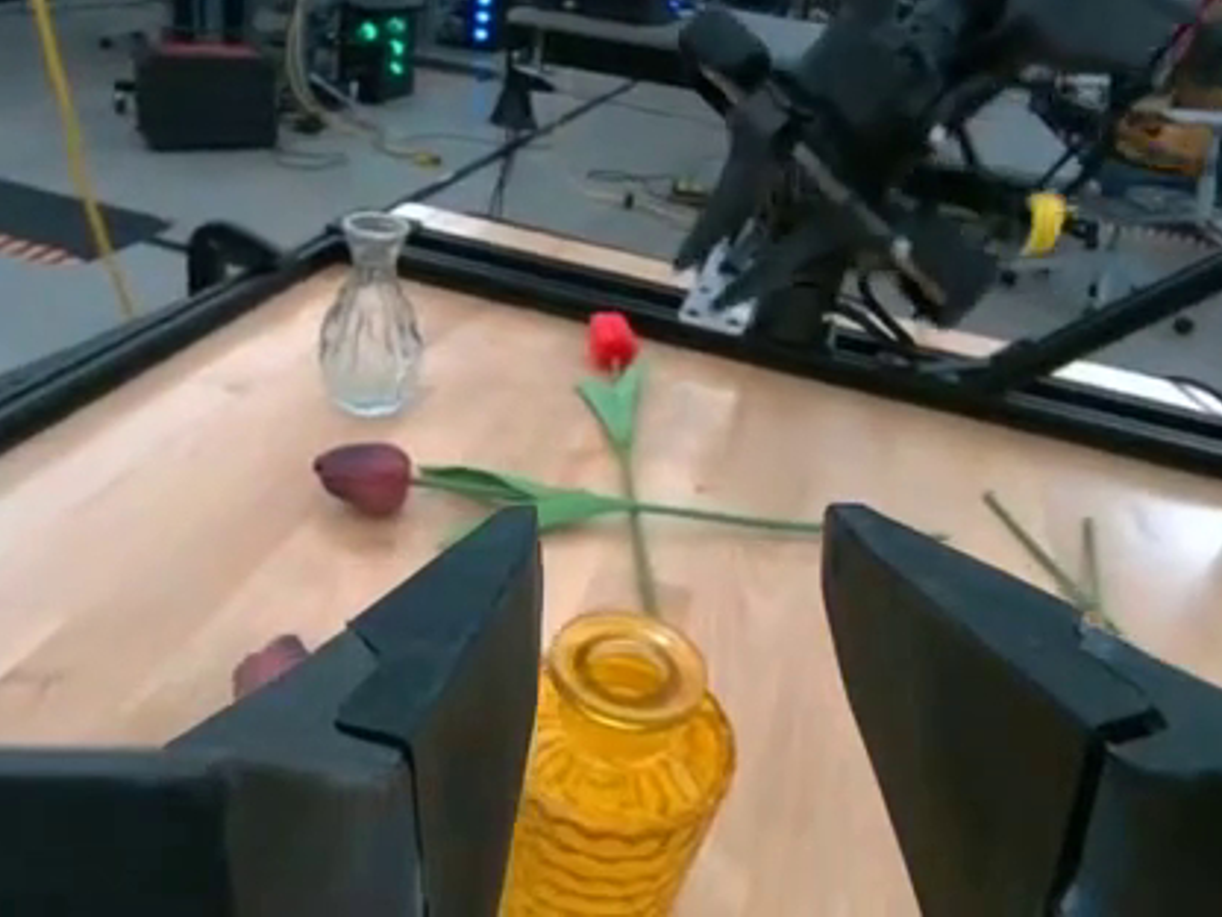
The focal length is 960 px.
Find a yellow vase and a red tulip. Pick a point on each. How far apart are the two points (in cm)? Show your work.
Yellow vase: at (633, 739), depth ~ 25.9 cm
Red tulip: at (365, 471), depth ~ 46.6 cm
Gap across the image ~ 13.4 cm
Depth gap = 46.6 - 25.9 = 20.7 cm
Distance = sqrt(gap across the image**2 + depth gap**2) = sqrt(13.4**2 + 20.7**2) = 24.7 cm
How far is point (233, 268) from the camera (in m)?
0.709
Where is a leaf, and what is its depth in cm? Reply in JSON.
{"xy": [615, 398], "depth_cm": 62.3}
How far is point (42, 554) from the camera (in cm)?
41.7
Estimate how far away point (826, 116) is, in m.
0.441
